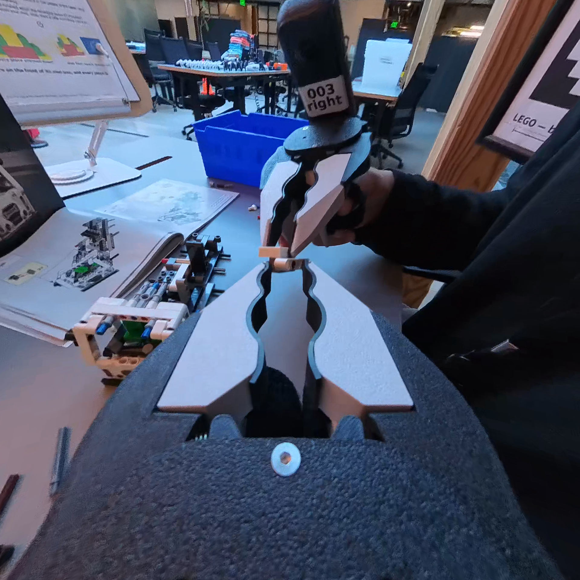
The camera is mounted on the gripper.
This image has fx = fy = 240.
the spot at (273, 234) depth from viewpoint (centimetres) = 17.7
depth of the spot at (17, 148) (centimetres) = 29.5
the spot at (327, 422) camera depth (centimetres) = 19.5
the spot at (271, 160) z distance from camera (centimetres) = 22.7
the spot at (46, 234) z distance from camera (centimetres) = 32.7
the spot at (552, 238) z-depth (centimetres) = 18.6
